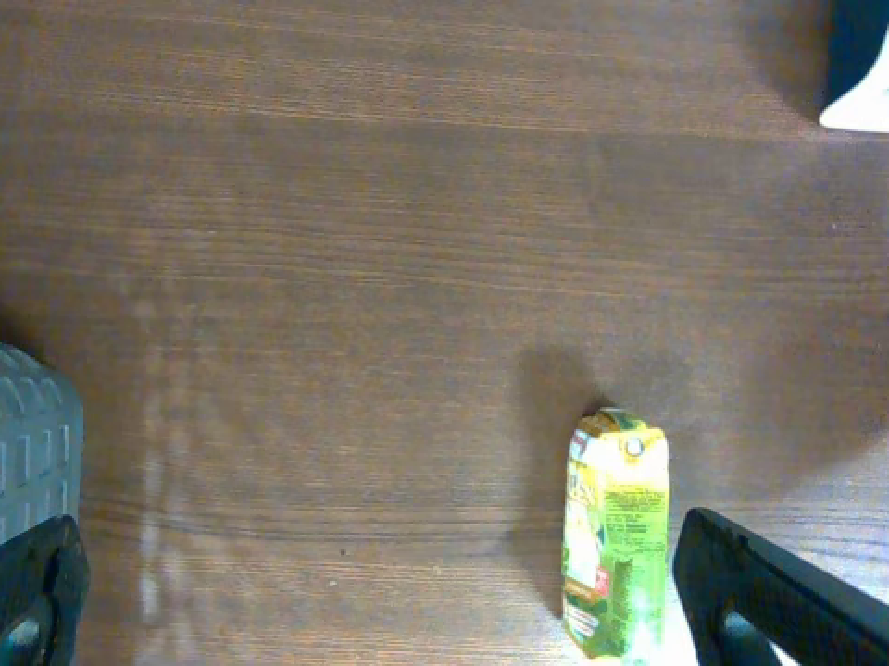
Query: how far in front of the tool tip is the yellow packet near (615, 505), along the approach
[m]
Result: 0.180
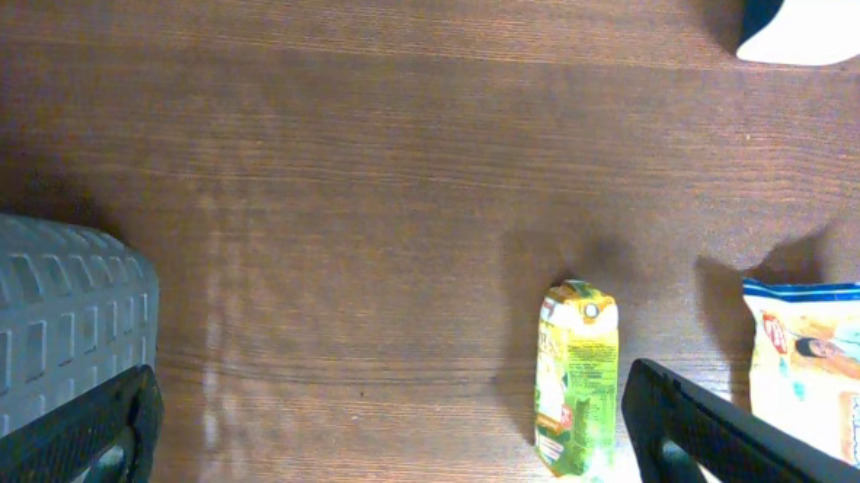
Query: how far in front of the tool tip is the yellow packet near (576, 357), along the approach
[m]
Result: 0.180
